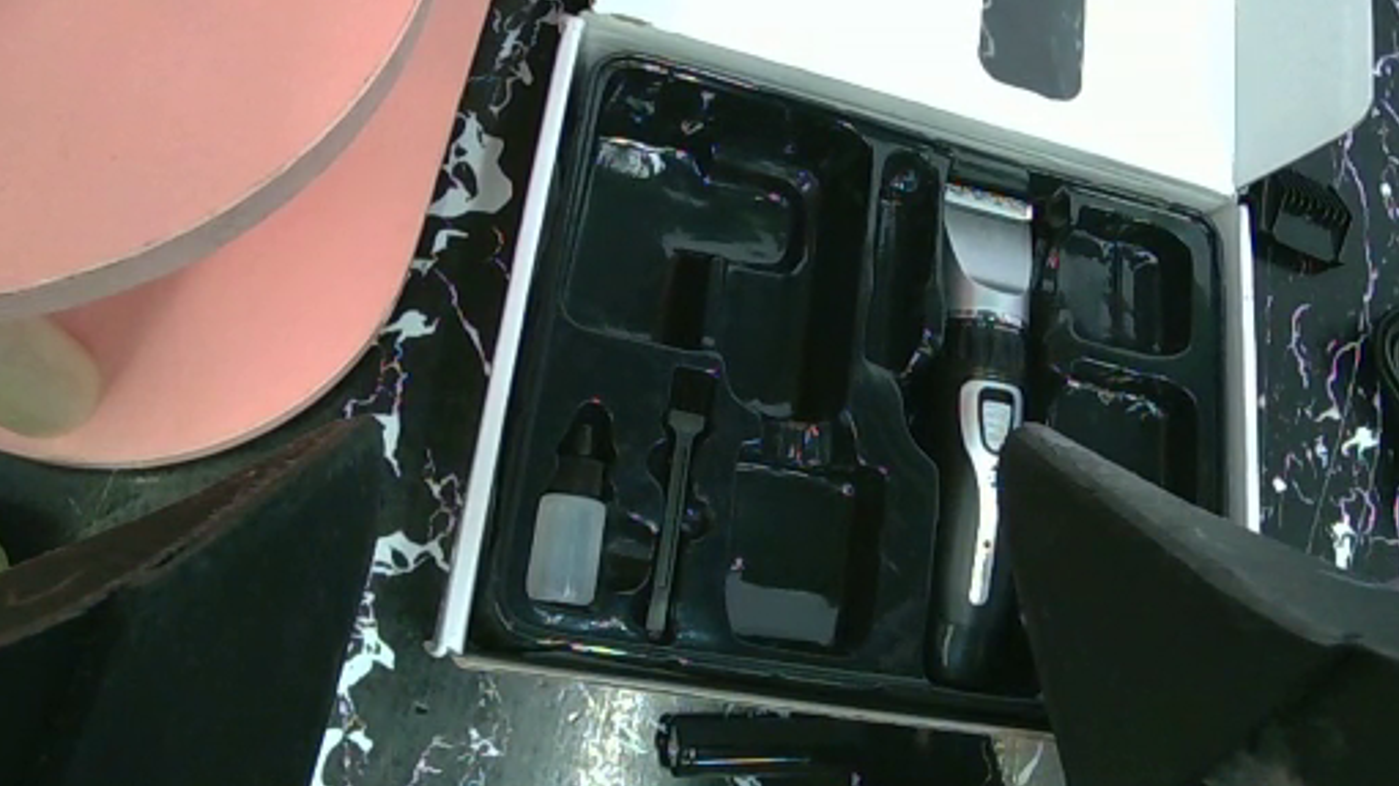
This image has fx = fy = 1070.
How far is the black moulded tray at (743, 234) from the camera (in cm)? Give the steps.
Actual span: about 19.7 cm
Edges: (819, 703), (924, 140)
Span in pixels = sqrt((924 - 819)^2 + (703 - 140)^2) = 573 px
Distance from the camera = focal length * actual span / span in pixels = 1070 * 19.7 / 573 = 36.8 cm
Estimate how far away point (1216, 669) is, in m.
0.09
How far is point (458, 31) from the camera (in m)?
0.37
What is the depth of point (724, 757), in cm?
35.6
